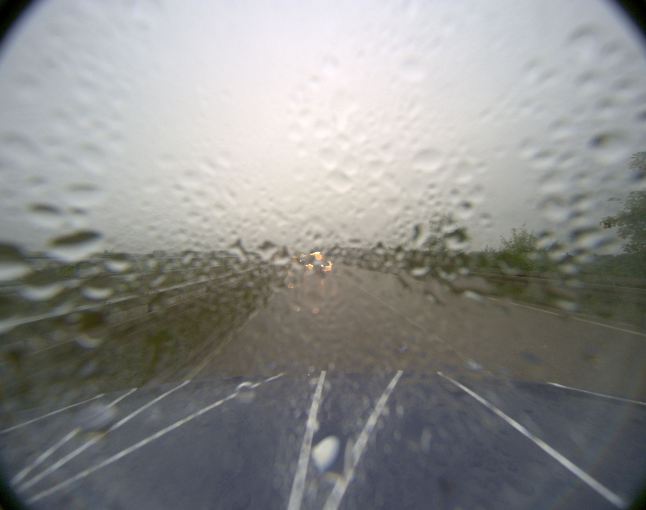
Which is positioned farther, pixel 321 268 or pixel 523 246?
pixel 321 268

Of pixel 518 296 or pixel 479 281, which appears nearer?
pixel 518 296

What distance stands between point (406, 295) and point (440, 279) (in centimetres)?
319

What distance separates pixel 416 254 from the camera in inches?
891

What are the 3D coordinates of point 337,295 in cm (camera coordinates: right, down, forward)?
(54, 155, 926)

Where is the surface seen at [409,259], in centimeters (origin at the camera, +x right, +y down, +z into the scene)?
(866, 16, 2296)

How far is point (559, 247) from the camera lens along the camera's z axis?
12.5 meters

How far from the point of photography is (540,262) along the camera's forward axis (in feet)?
41.2

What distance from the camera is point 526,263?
11.4 m

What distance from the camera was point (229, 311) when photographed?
5737mm

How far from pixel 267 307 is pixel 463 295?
733 cm

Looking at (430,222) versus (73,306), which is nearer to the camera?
(73,306)

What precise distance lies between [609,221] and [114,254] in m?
27.1

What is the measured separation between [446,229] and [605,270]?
11044 millimetres

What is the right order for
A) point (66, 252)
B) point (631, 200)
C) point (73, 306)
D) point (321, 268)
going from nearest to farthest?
1. point (73, 306)
2. point (631, 200)
3. point (66, 252)
4. point (321, 268)

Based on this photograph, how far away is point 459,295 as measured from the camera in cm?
881

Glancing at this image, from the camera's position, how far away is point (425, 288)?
35.0 ft

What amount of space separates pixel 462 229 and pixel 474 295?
12217 millimetres

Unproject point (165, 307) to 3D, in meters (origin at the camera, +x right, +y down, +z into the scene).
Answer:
(-2.83, 0.88, 4.04)

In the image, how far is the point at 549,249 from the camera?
12617mm

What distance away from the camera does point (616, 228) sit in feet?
21.1

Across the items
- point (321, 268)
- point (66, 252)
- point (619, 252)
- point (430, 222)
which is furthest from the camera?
point (430, 222)

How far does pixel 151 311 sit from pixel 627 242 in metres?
13.3
